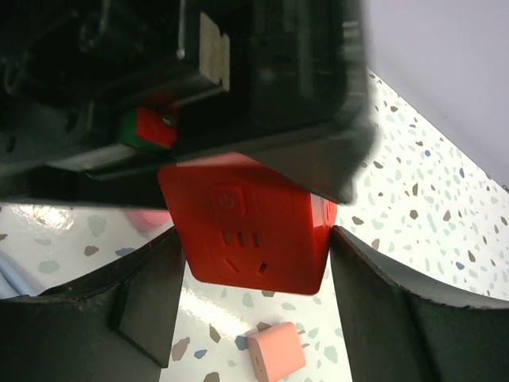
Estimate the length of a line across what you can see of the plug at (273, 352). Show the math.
Actual span ≈ 4.7 cm
Opposite edges: (252, 359), (301, 345)
Span in the image = √((301 - 252)² + (359 - 345)²) = 51 px
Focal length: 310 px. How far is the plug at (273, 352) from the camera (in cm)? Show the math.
Distance = focal length × actual span / span in the image = 310 × 4.7 / 51 = 28.6 cm
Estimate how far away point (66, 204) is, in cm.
10.1
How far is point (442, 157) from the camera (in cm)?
55.3
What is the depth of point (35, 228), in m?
0.25
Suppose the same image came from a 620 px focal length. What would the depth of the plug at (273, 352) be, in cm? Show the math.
Distance = focal length × actual span / span in the image = 620 × 4.7 / 51 = 57.1 cm
